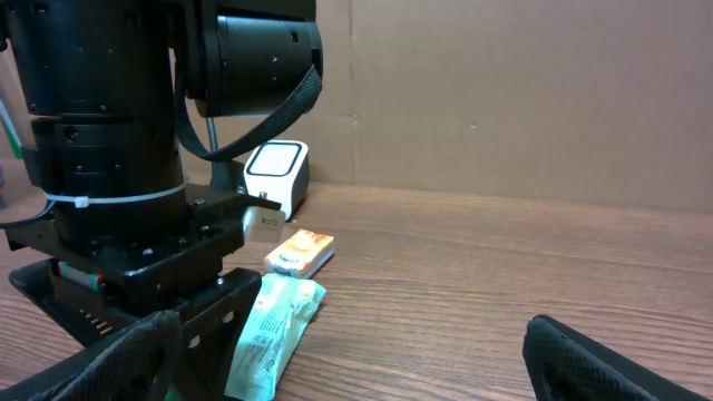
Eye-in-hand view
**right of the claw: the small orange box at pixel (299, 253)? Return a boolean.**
false

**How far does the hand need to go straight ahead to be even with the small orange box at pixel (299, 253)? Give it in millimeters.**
274 millimeters

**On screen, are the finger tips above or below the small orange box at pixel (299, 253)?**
below

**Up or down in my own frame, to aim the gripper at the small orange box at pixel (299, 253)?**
down

